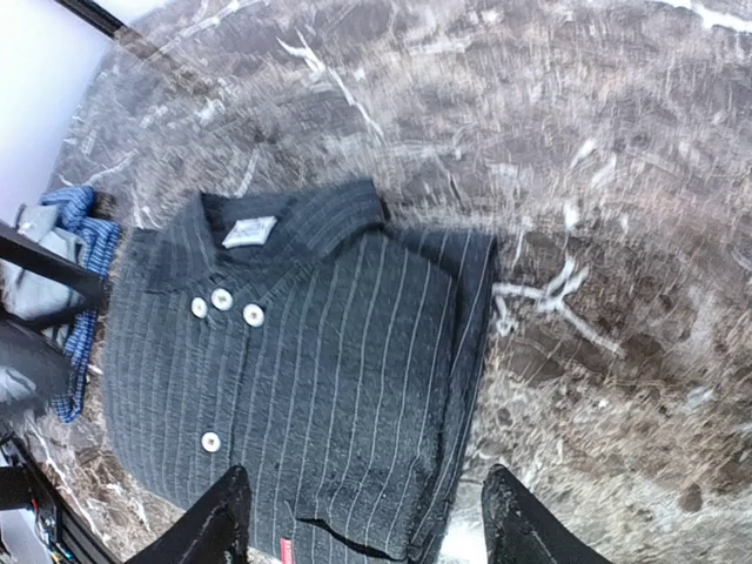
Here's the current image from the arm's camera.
<question>To back away from the collar label seen at <249, 232>, should the gripper move toward the right or left side of the image?</question>
<answer>Right.</answer>
<question>As the camera sees it, are both 'the gripper isn't left of the collar label seen at <249, 232>' and 'the collar label seen at <249, 232> isn't right of the gripper' true?</question>
<answer>Yes.</answer>
